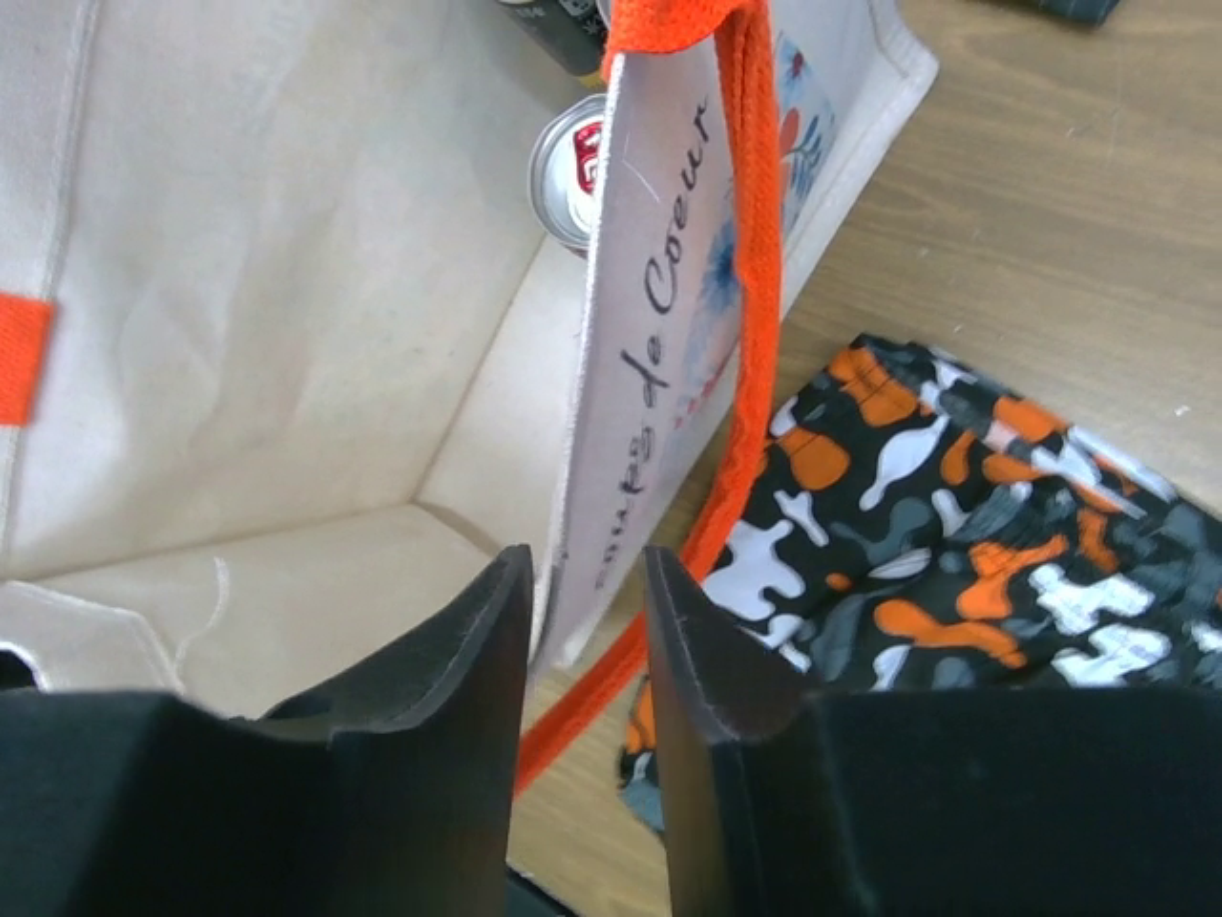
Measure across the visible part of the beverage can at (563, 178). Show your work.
Actual size ≈ 4.4 cm
Endpoints: (558, 239), (569, 110)
Size in pixels = √((569 - 558)² + (239 - 110)²) = 129 px
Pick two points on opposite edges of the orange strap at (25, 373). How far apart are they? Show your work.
Actual size ≈ 3.6 cm
Endpoints: (25, 298), (25, 423)
Size in pixels = 423 - 298 = 125 px
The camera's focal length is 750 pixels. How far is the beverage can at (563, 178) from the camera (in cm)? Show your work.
Depth = focal length × actual size / size in pixels = 750 × 4.4 / 129 = 25.6 cm
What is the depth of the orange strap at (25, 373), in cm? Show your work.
Depth = focal length × actual size / size in pixels = 750 × 3.6 / 125 = 21.6 cm
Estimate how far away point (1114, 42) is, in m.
0.31
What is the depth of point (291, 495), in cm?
33.5
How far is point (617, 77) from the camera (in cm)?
12.3
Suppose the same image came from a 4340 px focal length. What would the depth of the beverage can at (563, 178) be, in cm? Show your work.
Depth = focal length × actual size / size in pixels = 4340 × 4.4 / 129 = 148.0 cm
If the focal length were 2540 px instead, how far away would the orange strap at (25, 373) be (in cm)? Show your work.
Depth = focal length × actual size / size in pixels = 2540 × 3.6 / 125 = 73.2 cm
